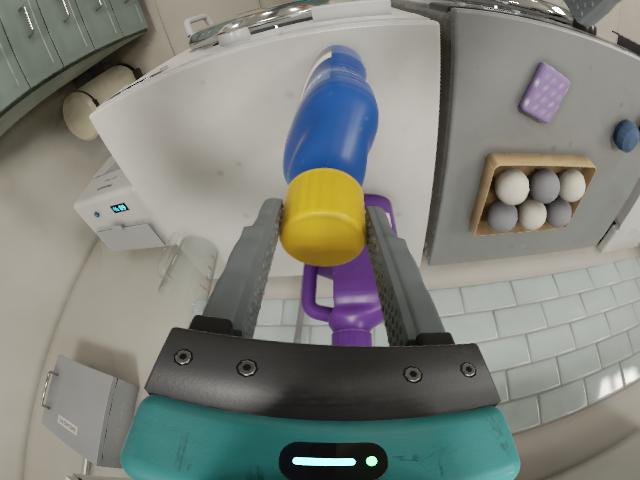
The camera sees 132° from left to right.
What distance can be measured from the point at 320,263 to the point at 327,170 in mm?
56

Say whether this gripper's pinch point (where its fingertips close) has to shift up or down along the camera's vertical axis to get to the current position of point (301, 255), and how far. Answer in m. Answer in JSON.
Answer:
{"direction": "down", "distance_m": 0.025}

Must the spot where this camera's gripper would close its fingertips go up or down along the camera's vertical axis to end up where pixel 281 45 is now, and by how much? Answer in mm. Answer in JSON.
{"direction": "up", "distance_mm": 237}

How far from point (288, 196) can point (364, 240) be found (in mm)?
50

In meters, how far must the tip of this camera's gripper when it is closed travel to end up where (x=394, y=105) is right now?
0.282

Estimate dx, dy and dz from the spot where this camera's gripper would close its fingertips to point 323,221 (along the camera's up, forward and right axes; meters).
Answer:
(-0.006, -0.027, -0.001)

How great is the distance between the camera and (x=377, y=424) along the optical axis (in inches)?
1.77

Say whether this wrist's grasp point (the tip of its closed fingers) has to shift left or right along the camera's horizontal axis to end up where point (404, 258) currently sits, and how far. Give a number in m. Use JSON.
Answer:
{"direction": "right", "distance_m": 0.034}

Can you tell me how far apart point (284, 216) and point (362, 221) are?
0.042 m

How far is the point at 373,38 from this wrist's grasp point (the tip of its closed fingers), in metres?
0.276

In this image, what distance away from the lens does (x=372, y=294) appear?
1.204 ft

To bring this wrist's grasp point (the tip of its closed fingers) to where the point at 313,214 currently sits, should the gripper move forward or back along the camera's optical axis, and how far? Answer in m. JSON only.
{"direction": "back", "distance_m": 0.031}

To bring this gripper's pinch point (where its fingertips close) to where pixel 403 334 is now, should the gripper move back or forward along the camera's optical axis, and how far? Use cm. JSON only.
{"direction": "back", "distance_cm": 8.5}

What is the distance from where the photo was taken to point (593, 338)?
44.0 cm

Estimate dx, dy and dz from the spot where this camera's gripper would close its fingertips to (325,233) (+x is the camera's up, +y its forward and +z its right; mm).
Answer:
(-12, -20, 1)

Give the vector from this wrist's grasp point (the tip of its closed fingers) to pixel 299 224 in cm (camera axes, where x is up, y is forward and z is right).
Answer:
(-0.7, -2.4, -1.3)

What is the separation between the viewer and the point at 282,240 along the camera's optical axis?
0.504 ft

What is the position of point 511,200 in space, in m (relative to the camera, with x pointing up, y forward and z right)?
(0.068, 0.395, 0.327)

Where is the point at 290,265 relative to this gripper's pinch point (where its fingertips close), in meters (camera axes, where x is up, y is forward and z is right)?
(-0.079, 0.518, -0.075)

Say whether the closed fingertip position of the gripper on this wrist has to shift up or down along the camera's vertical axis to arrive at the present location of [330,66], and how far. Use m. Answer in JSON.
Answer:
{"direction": "up", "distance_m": 0.149}
